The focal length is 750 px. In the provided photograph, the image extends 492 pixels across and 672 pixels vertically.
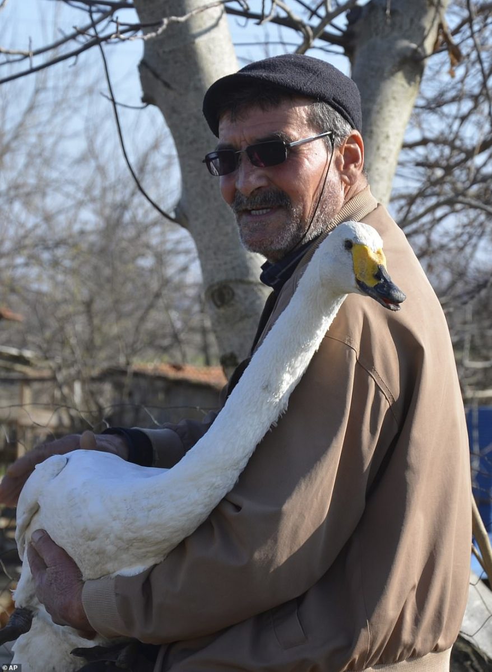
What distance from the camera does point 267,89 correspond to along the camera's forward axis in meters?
2.51

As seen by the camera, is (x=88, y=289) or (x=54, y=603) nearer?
(x=54, y=603)

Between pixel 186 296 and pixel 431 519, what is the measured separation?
38.0 ft

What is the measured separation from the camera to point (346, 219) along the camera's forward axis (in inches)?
94.0

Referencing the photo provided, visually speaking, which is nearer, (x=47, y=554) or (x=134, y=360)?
(x=47, y=554)

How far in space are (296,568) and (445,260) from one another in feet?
20.7

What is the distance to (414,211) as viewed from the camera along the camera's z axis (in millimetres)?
6500

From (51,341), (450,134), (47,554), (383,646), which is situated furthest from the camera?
(51,341)

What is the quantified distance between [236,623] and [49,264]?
1080cm

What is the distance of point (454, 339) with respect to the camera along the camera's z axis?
27.3 ft

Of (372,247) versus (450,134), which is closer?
(372,247)

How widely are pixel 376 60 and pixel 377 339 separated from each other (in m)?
2.50

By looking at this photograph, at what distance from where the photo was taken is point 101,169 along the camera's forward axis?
14.3 m

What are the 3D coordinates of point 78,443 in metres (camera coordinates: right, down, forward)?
(-0.65, 0.41, 2.89)

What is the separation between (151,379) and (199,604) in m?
8.63

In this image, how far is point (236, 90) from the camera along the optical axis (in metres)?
2.60

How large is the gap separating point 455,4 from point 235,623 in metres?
5.40

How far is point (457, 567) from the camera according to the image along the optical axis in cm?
220

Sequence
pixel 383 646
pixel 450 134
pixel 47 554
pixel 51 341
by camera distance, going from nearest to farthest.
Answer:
pixel 383 646, pixel 47 554, pixel 450 134, pixel 51 341

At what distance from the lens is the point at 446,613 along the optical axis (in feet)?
6.85

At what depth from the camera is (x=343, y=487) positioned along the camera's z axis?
2.00 meters

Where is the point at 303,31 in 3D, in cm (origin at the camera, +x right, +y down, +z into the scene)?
(31, -162, 398)

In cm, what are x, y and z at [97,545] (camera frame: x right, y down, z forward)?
(-43, 60, 217)
